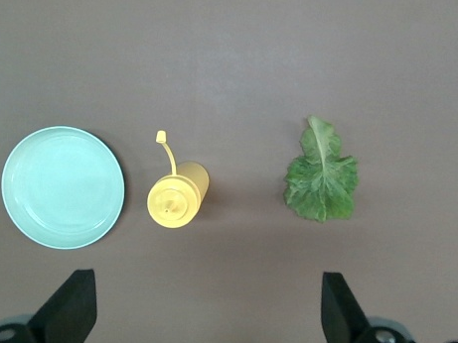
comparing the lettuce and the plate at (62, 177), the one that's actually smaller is the lettuce.
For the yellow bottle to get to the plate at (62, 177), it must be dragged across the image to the left.
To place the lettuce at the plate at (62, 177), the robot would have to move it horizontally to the left in the image.
